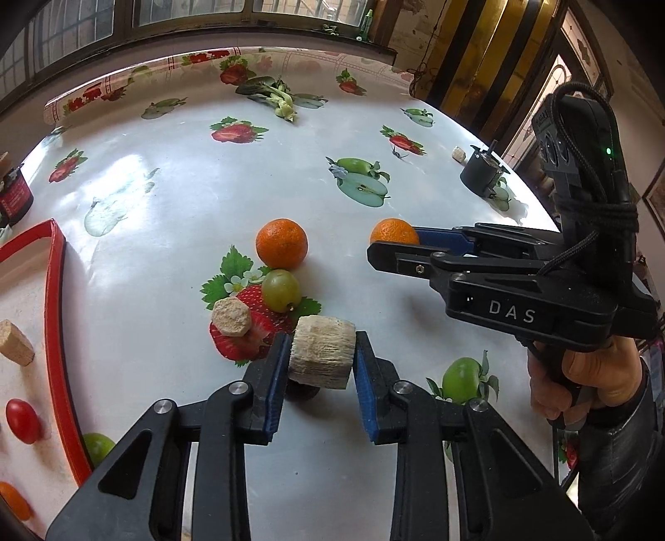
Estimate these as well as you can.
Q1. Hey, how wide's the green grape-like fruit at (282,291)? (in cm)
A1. 2.5 cm.

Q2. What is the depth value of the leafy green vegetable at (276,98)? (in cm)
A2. 33.3 cm.

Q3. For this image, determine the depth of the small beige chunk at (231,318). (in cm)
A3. 14.1 cm.

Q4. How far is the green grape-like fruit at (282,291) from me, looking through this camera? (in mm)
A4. 155 mm.

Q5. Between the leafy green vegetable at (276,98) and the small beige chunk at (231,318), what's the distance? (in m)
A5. 0.357 m.

